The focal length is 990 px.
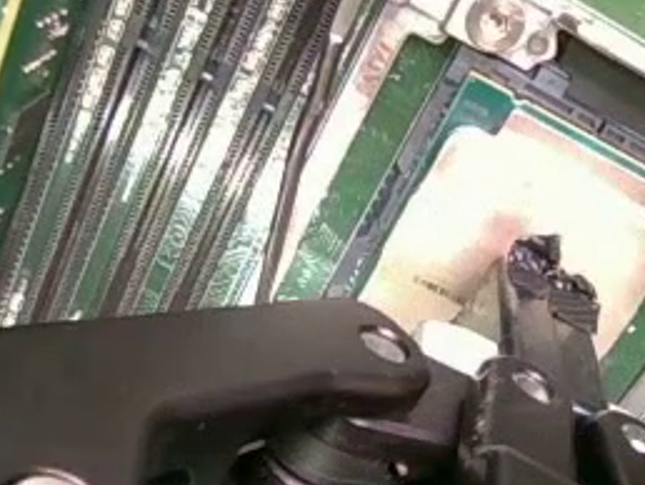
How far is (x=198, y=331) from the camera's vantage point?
0.101 meters

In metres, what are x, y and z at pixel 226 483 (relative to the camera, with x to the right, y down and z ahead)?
(-0.011, 0.027, 0.111)

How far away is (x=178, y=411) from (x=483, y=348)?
67 mm

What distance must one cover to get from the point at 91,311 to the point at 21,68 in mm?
52

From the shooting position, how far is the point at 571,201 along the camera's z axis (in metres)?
0.156

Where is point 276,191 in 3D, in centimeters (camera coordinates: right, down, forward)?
(-0.7, -0.8, 16.6)

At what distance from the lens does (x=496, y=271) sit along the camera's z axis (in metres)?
0.158

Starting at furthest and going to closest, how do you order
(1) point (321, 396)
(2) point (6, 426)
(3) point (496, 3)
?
(3) point (496, 3)
(1) point (321, 396)
(2) point (6, 426)

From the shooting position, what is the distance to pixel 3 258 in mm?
173

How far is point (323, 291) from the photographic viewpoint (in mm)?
172

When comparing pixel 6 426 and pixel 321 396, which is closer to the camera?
pixel 6 426

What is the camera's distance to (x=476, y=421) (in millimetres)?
107

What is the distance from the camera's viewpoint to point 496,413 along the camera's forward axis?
108 millimetres

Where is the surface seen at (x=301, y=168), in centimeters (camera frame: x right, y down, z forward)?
(-0.3, -1.2, 16.4)

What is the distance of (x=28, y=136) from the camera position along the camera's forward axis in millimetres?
157

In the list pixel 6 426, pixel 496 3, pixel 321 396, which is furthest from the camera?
pixel 496 3

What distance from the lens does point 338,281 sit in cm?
17.1

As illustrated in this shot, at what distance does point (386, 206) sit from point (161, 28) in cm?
4.3

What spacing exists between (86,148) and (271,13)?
0.037 meters

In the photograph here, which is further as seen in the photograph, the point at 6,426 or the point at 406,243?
the point at 406,243

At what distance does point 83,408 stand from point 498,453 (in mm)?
40
